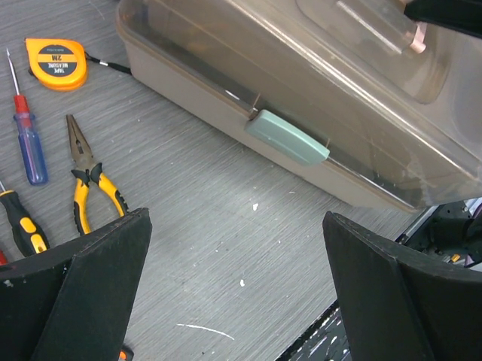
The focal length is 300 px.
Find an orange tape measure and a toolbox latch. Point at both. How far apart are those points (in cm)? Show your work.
Orange tape measure: at (56, 65), depth ≈ 34.1 cm
Toolbox latch: at (288, 138), depth ≈ 31.2 cm
Gap across the image ≈ 28.0 cm
Depth gap = 34.1 - 31.2 = 2.9 cm
Straight-line distance = √(gap across the image² + depth gap²) = √(28.0² + 2.9²) = 28.1 cm
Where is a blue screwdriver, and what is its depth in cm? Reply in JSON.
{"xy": [30, 147], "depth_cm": 32.4}
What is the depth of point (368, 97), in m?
0.252
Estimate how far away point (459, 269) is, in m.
0.078
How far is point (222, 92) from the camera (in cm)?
30.9
